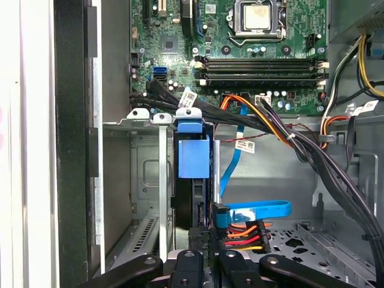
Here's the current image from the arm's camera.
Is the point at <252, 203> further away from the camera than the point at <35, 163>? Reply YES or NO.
NO
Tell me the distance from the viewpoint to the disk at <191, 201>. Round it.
Measured from the camera, the disk at <191, 201> is 0.17m away.
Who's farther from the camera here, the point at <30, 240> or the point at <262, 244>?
Looking at the point at <30, 240> and the point at <262, 244>, the one further back is the point at <30, 240>.
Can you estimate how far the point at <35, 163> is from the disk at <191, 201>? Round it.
The distance separating the disk at <191, 201> and the point at <35, 163> is roughly 0.27m.
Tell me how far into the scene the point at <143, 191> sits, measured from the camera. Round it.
The depth at the point at <143, 191> is 0.32m.
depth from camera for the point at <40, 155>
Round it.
Seen from the camera, the point at <40, 155> lies at a depth of 0.33m.
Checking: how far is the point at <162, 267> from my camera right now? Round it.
Measured from the camera, the point at <162, 267> is 0.10m away.
